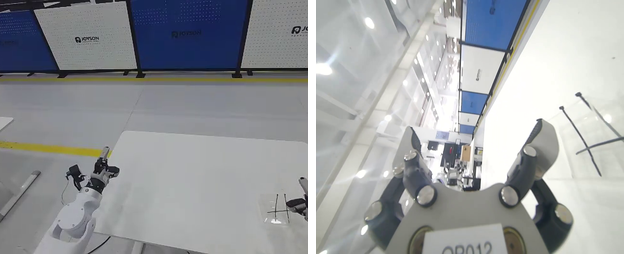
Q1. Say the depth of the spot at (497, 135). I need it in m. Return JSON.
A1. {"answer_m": 0.58}

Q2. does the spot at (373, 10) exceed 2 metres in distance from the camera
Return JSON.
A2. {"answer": true}

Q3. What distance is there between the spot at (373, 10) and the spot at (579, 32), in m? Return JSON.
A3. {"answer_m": 7.36}

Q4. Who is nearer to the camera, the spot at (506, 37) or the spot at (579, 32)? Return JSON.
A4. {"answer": "spot at (579, 32)"}

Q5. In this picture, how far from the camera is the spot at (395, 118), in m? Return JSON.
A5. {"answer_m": 5.95}

